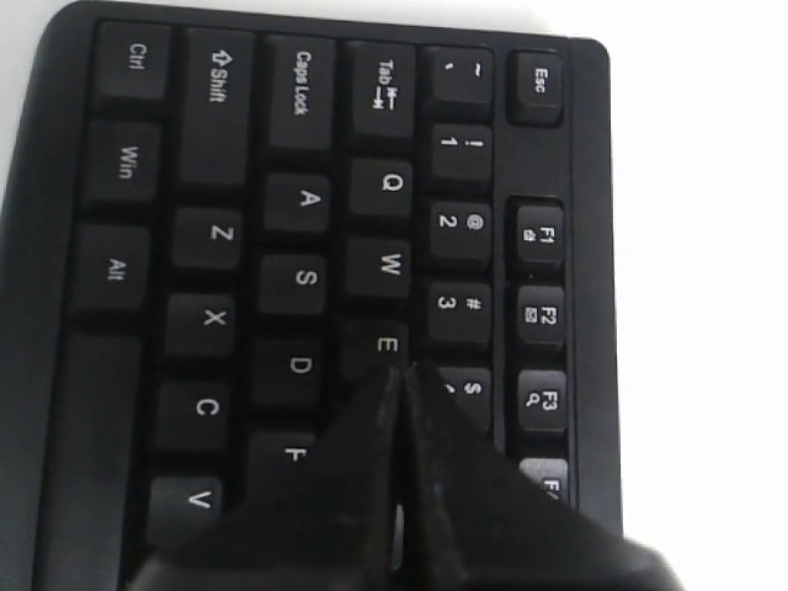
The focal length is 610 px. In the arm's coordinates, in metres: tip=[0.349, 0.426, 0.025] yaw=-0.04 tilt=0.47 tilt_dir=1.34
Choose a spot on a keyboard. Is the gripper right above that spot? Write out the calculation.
Keyboard: at (222, 245)
Spot straight below the gripper: (393, 431)
Offset right in the image ~ -0.039 m
Offset up in the image ~ 0.039 m
Image right, in the arm's axes = (cos(yaw), sin(yaw)) = (cos(-0.04), sin(-0.04)) = (0.999, -0.040)
Image up, in the arm's axes = (-sin(yaw), cos(yaw)) = (0.040, 0.999)
Move = offset right * image right + offset up * image up = -0.039 * (0.999, -0.040) + 0.039 * (0.040, 0.999) = (-0.037, 0.041) m
New position = tip + move = (0.349, 0.426) + (-0.037, 0.041) = (0.312, 0.467) m
Length of the move = sqrt((-0.037)**2 + 0.041**2) = 0.055 m
Lined up (within 0.02 m)? 0.055 >= 0.02, so no
